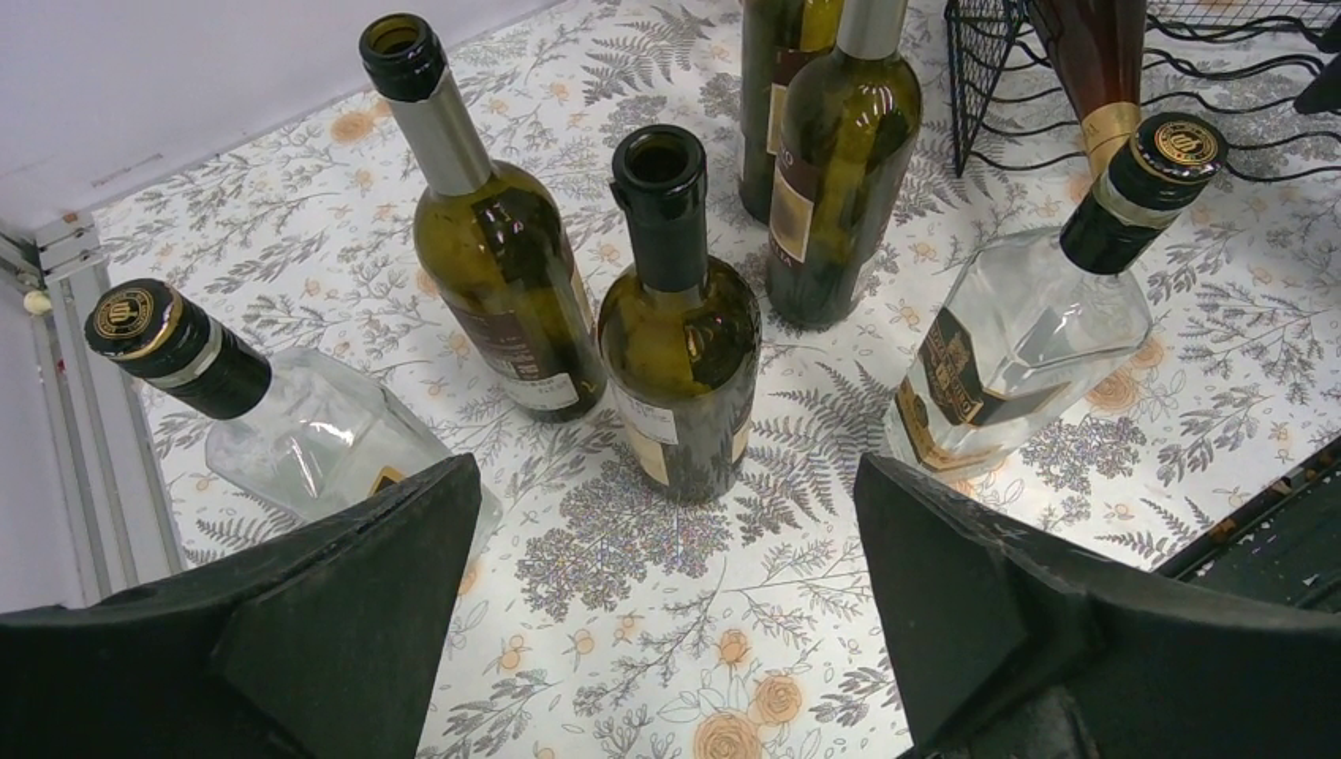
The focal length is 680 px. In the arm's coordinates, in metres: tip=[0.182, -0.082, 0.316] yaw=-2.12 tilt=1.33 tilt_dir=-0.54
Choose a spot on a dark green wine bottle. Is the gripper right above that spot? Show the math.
Dark green wine bottle: pixel (679, 350)
Going straight down, the gripper lands at: (699, 631)
Gap right in the image ≈ -0.001 m
Gap up in the image ≈ 0.088 m
Image right, in the arm's axes = (cos(yaw), sin(yaw)) = (cos(-2.12), sin(-2.12)) = (-0.522, -0.853)
Image up, in the arm's axes = (-sin(yaw), cos(yaw)) = (0.853, -0.522)
Move = gap right × image right + gap up × image up = -0.001 × (-0.522, -0.853) + 0.088 × (0.853, -0.522) = (0.076, -0.045) m
Goal = tip + move = (0.182, -0.082) + (0.076, -0.045) = (0.258, -0.127) m
Length of the move = √(0.076² + (-0.045)²) = 0.088 m
Lined up (within 0.02 m)? 0.088 ≥ 0.02, so no
